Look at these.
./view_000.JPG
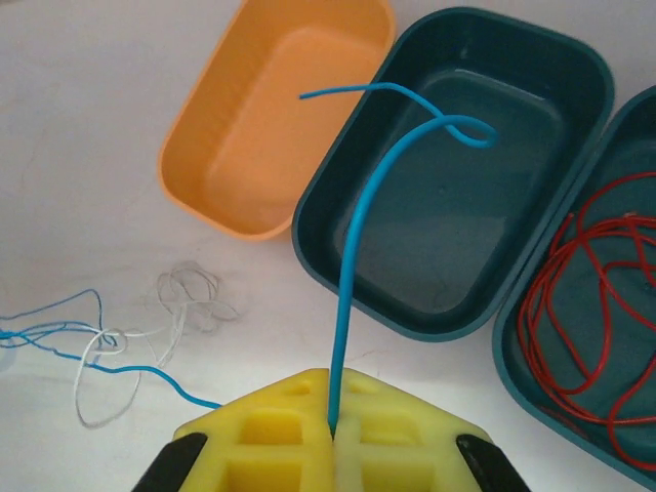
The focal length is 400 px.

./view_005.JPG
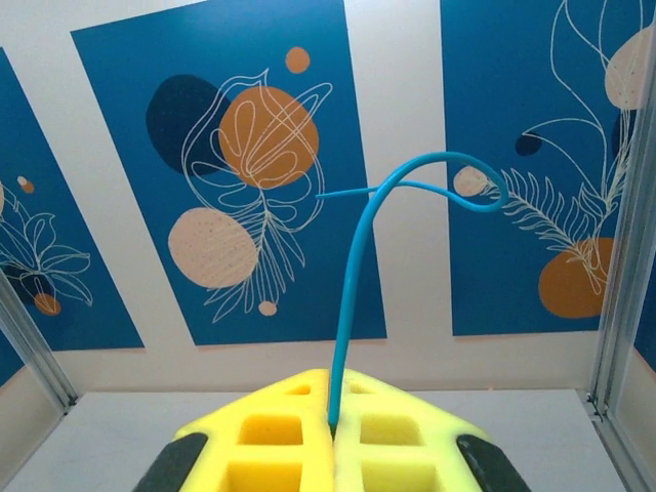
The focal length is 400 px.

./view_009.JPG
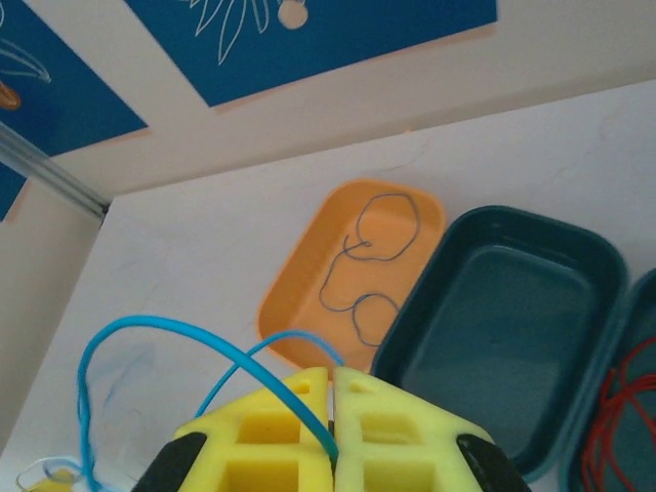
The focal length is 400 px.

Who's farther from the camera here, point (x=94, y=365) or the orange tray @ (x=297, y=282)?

In this photo, of point (x=94, y=365) and the orange tray @ (x=297, y=282), the more distant one is point (x=94, y=365).

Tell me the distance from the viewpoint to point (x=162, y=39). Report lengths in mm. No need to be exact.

The camera sees point (x=162, y=39) at a depth of 526 millimeters.

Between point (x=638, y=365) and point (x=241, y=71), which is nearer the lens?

Comparing how far point (x=241, y=71) and point (x=638, y=365) are from the camera, the nearer is point (x=638, y=365).

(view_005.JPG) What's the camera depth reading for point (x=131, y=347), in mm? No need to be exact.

The estimated depth of point (x=131, y=347) from the camera is 903 millimeters.

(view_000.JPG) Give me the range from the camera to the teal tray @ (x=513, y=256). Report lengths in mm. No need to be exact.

Looking through the camera, the teal tray @ (x=513, y=256) is about 289 millimeters away.

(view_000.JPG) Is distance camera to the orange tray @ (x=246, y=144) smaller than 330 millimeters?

No.

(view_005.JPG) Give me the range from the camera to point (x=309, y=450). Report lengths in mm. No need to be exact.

Looking through the camera, point (x=309, y=450) is about 60 millimeters away.

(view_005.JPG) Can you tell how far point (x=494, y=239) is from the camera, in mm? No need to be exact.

The distance between the lens and point (x=494, y=239) is 659 millimeters.

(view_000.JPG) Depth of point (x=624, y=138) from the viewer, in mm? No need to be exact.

Seen from the camera, point (x=624, y=138) lies at a depth of 304 millimeters.

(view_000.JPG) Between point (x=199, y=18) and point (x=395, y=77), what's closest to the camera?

When point (x=199, y=18) and point (x=395, y=77) are compared by distance to the camera, the closer is point (x=395, y=77).

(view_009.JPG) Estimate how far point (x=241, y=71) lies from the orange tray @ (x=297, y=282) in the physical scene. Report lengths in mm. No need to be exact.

The orange tray @ (x=297, y=282) and point (x=241, y=71) sit about 305 millimeters from each other.

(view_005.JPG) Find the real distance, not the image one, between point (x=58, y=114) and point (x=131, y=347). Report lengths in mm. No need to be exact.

Point (x=58, y=114) and point (x=131, y=347) are 510 millimeters apart.

